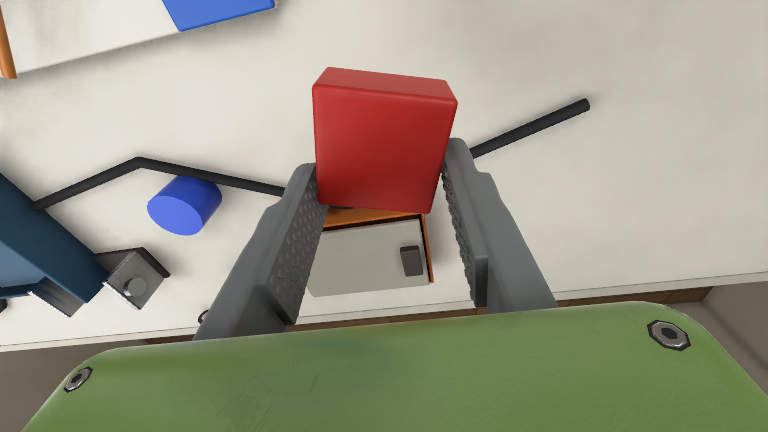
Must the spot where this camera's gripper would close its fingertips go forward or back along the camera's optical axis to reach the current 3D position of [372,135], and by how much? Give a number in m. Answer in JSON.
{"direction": "back", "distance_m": 0.038}

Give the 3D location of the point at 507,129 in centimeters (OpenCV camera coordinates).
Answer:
(9.9, -7.0, 23.4)

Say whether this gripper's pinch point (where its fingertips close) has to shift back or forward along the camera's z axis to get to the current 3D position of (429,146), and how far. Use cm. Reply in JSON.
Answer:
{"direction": "back", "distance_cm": 3.6}

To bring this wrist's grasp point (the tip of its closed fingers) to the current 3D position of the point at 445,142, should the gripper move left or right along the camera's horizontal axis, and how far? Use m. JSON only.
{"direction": "right", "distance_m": 0.024}

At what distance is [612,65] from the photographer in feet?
0.669

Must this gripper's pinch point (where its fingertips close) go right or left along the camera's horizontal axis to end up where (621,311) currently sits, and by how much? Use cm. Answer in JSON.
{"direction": "right", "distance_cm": 3.6}

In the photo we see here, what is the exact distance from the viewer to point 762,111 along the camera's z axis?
22.1 cm

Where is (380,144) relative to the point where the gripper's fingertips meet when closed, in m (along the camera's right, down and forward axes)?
(0.000, 0.000, -0.036)

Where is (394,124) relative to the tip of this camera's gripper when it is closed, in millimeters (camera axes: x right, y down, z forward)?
(5, -6, -41)

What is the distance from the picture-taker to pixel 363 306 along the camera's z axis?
39.2 cm

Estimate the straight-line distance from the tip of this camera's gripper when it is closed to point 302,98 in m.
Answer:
0.118

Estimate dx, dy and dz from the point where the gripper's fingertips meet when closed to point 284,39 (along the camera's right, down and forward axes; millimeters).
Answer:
(-67, -94, 54)

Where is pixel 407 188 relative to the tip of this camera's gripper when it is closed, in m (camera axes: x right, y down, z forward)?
(0.011, 0.015, -0.024)

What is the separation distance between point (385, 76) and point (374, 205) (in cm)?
5.1

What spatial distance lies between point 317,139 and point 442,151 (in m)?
0.047

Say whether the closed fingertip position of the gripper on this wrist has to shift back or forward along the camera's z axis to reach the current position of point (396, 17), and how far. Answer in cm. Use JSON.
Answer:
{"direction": "forward", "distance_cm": 4.5}

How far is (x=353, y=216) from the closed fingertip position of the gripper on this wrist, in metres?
0.129

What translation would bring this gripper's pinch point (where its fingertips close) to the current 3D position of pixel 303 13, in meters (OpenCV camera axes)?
(-0.051, -0.105, 0.045)

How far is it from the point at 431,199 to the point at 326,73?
0.208 feet

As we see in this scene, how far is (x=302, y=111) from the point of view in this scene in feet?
0.751
